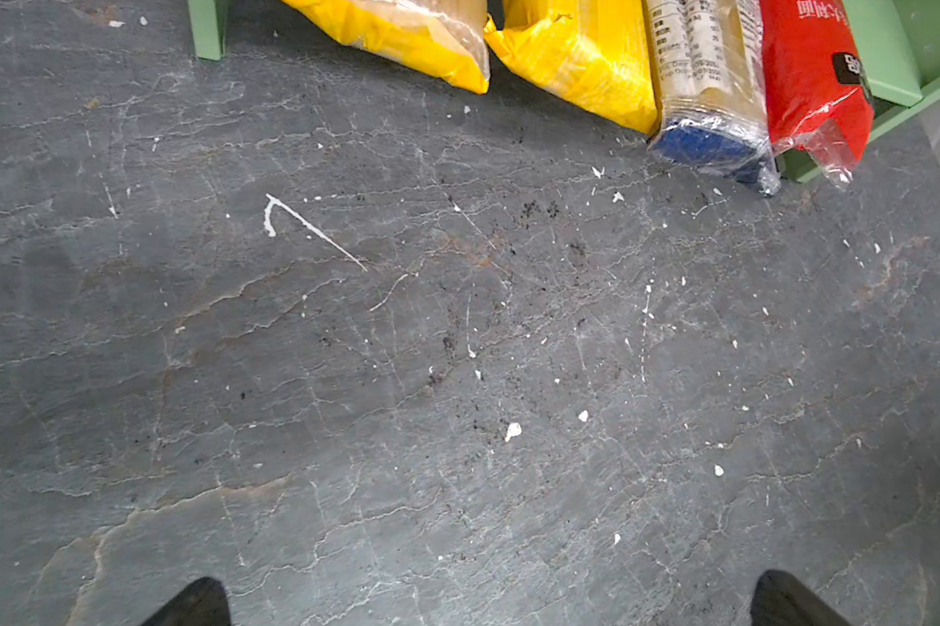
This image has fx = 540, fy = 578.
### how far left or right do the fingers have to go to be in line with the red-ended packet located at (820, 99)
17.6 centimeters to the right

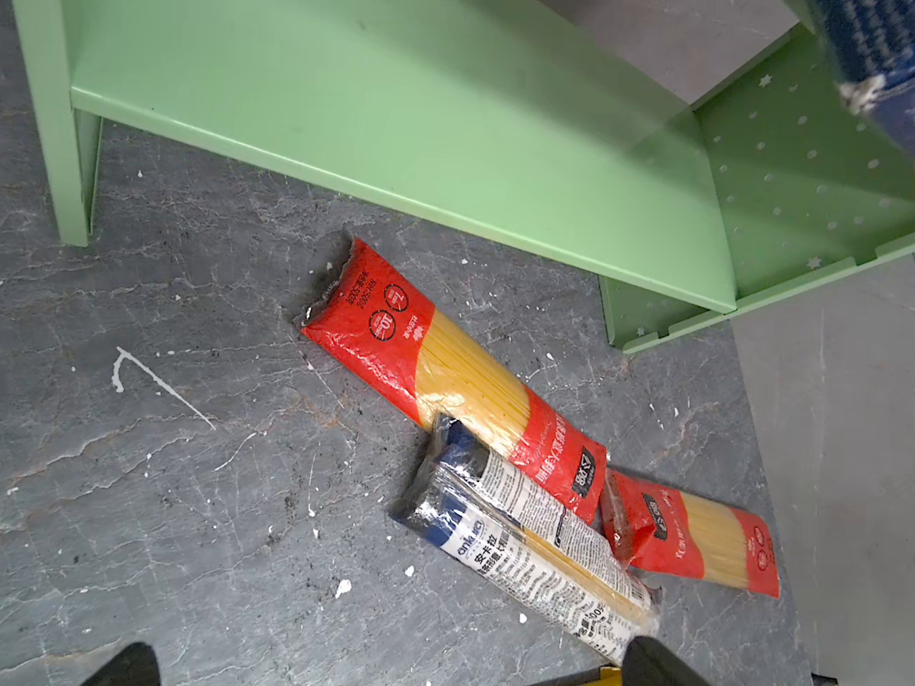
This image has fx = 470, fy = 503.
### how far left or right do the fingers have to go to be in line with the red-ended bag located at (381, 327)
0.4 centimeters to the left

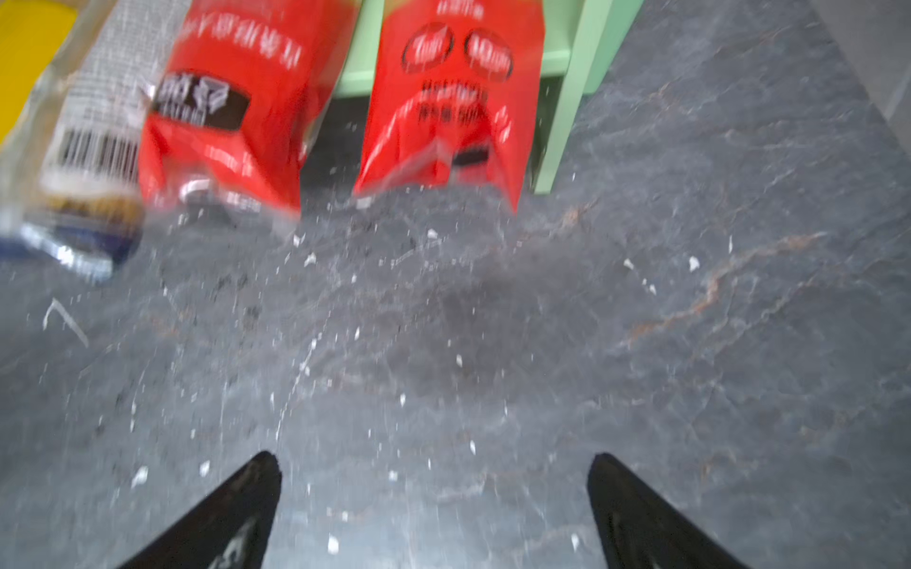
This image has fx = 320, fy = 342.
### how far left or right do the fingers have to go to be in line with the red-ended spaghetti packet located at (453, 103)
0.8 centimeters to the right

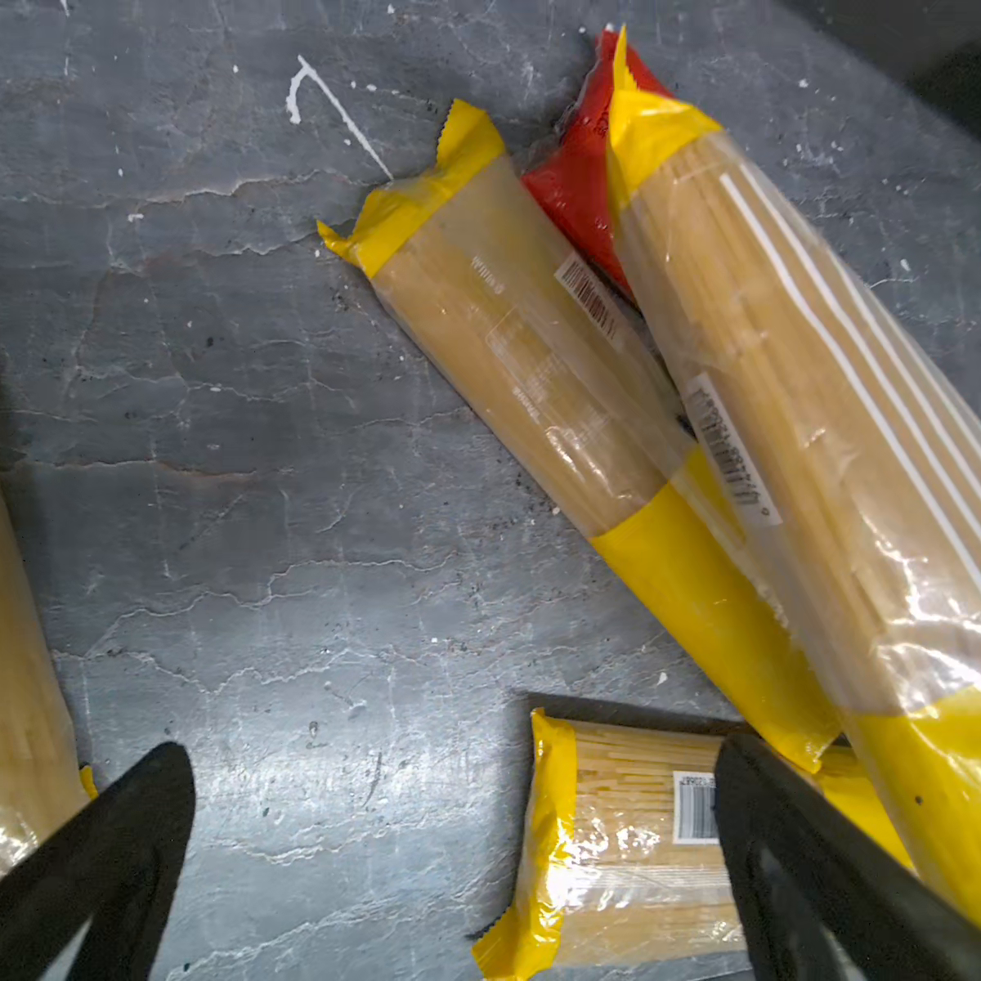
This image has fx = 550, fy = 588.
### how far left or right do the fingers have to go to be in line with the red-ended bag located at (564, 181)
4.7 centimeters to the right

